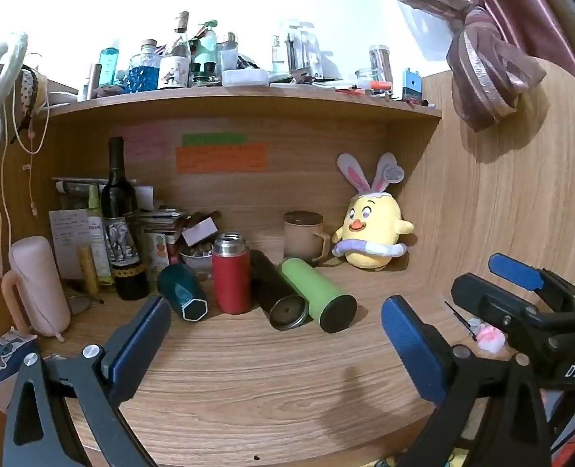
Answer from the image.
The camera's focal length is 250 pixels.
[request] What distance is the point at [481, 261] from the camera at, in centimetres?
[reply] Looks like 34.3 centimetres.
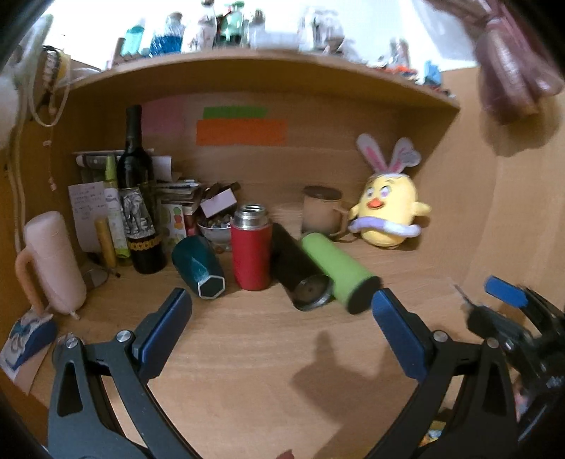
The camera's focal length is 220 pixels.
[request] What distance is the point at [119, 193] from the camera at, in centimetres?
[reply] Looks like 28.0 centimetres.
